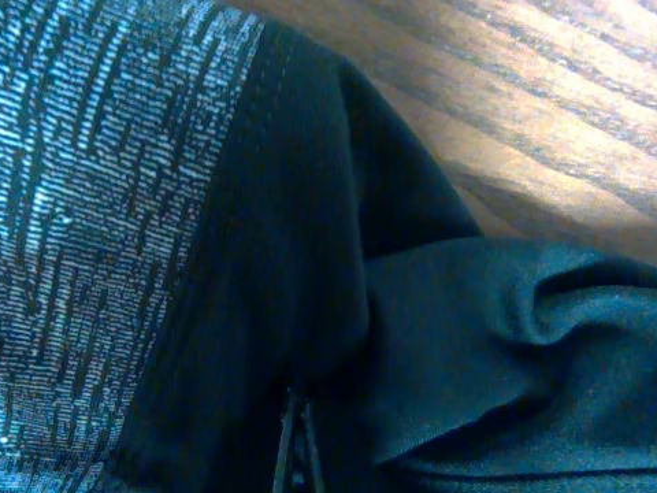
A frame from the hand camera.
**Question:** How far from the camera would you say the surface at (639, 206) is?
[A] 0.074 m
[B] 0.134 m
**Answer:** [B]

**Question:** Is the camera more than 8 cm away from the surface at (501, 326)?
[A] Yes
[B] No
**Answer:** [A]

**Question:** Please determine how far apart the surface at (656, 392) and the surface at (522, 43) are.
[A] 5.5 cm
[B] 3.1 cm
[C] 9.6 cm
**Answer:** [C]

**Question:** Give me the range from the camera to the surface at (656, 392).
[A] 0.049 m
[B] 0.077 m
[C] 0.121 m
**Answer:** [C]

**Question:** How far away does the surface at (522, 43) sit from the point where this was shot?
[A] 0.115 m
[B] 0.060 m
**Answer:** [A]

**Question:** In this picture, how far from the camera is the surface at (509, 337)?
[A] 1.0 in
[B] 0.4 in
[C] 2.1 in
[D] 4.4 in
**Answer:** [D]

